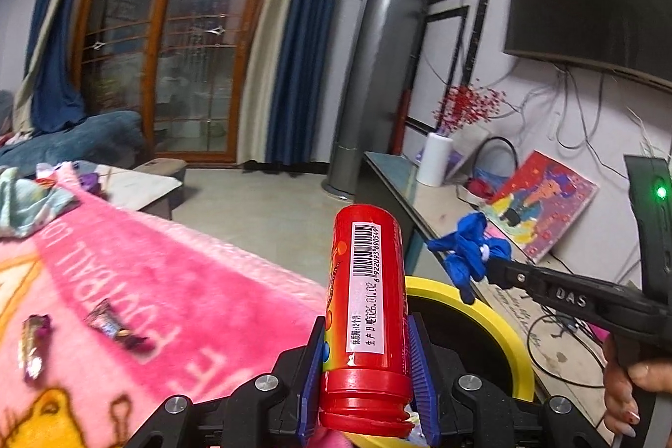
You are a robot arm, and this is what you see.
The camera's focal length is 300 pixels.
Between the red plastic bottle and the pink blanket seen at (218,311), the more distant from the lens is the pink blanket.
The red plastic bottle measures 2.8 cm across.
